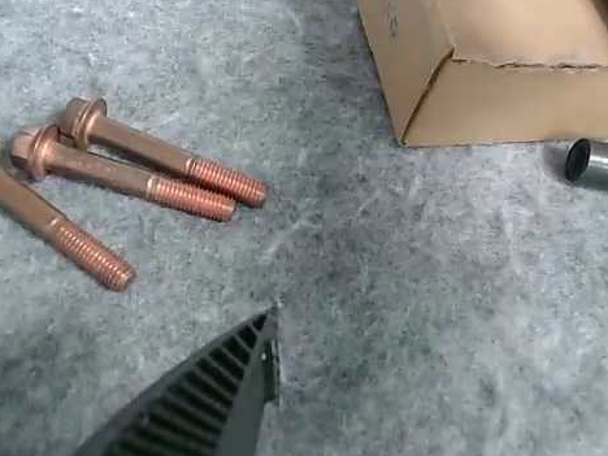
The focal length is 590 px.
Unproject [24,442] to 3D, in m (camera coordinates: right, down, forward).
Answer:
(-0.079, 0.060, 0.167)

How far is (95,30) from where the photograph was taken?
0.24 metres

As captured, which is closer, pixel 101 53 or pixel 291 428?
pixel 291 428

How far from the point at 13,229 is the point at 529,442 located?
181 mm

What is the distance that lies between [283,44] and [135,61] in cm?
6.2

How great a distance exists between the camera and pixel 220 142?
0.736 ft

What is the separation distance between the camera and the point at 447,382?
191mm

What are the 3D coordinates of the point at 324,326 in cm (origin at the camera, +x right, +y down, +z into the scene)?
(0.7, 3.3, 19.5)

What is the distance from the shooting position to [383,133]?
237 millimetres

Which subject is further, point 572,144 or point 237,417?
point 572,144

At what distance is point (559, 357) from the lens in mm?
201

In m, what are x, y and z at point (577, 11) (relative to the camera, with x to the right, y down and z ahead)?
(0.135, -0.107, 0.289)

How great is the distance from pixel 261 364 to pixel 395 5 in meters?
0.16

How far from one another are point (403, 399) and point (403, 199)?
76 millimetres

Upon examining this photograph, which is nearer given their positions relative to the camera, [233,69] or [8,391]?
[8,391]

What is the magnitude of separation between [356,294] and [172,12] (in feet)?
0.48

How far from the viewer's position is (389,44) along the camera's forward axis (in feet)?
0.76

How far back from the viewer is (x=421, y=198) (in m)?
0.23

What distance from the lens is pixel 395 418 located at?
18.3 centimetres

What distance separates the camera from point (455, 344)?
0.649 feet

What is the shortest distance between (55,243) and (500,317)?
0.15 meters

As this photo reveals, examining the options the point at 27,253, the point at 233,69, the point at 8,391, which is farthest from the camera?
the point at 233,69

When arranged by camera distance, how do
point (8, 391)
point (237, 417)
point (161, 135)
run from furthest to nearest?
point (161, 135) > point (8, 391) > point (237, 417)
